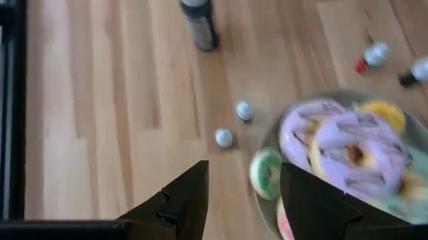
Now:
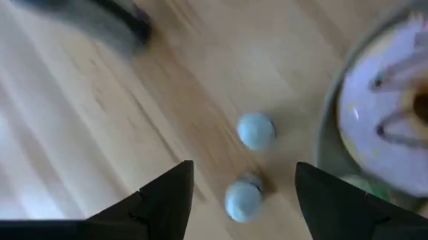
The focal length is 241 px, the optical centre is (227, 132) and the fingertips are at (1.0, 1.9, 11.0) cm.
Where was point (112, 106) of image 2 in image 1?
[177, 69]
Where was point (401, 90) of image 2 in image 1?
[309, 122]
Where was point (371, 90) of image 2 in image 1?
[300, 117]
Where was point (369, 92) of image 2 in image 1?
[297, 117]
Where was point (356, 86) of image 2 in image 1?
[294, 113]
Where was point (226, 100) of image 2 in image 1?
[236, 94]
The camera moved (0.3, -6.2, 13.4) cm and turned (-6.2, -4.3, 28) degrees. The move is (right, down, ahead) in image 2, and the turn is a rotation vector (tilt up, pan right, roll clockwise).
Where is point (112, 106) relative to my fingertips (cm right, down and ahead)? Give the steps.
Same point in image 1: (177, 69)
Lens distortion: small
With the camera's turn undone = (177, 69) rotated by (6.2, 4.3, -28) degrees = (164, 70)
Shift in x = 164 - 112 = 52 px
Pixels from centre = 164 - 227 = -63 px
Depth = (focal length * move right - pixels from centre * move ahead) / shift = (241 * 0.3 - (-63) * 13.4) / 52 = (72.3 - (-844.2)) / 52 = 916.5 / 52 = 17.6 cm
Right of the camera = (x - centre x) * depth / focal length = (112 - 227) * 17.6 / 241 = -8.4 cm
Down from the camera = (y - centre y) * depth / focal length = (106 - 132) * 17.6 / 241 = -1.9 cm
Offset = (right, down, depth) - fingertips = (-8.4, -1.9, 17.6) - (1.0, 1.9, 11.0) = (-9.4, -3.8, 6.6) cm
Is that point where the fingertips would close? no
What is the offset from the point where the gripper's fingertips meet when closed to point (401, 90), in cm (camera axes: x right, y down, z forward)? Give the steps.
Same point in image 1: (309, 122)
Lens distortion: small
With the camera's turn undone = (309, 122) rotated by (6.2, 4.3, -28) degrees = (309, 52)
Shift in x = 309 - 401 = -92 px
Pixels from centre = 309 - 227 = 82 px
Depth = (focal length * move right - pixels from centre * move ahead) / shift = (241 * 0.3 - 82 * 13.4) / (-92) = (72.3 - 1098.8) / (-92) = -1026.5 / (-92) = 11.2 cm
Right of the camera = (x - centre x) * depth / focal length = (401 - 227) * 11.2 / 241 = 8.1 cm
Down from the camera = (y - centre y) * depth / focal length = (90 - 132) * 11.2 / 241 = -2.0 cm
Offset = (right, down, depth) - fingertips = (8.1, -2.0, 11.2) - (1.0, 1.9, 11.0) = (7.1, -3.9, 0.2) cm
Is that point where the fingertips would close? no
